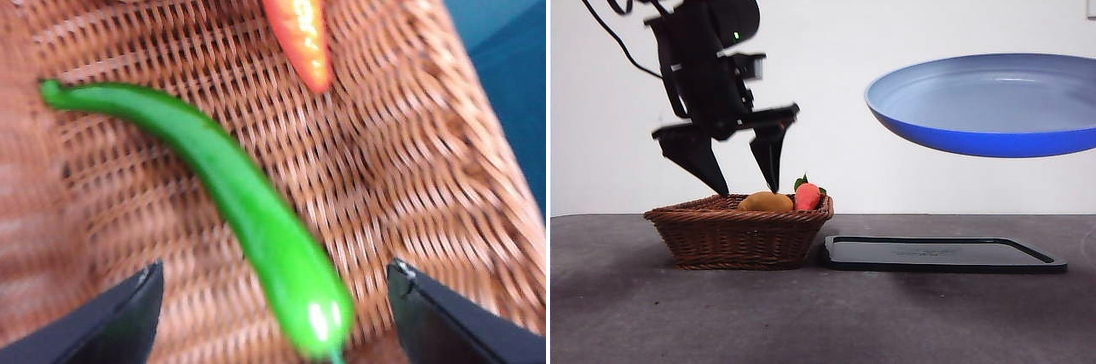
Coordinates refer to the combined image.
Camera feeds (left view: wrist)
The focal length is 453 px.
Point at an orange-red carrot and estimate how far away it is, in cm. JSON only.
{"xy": [295, 5], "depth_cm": 19.7}
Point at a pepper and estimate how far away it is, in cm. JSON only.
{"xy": [216, 172], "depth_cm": 18.6}
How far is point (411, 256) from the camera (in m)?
0.203
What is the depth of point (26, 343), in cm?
8.6
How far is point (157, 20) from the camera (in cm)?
22.3
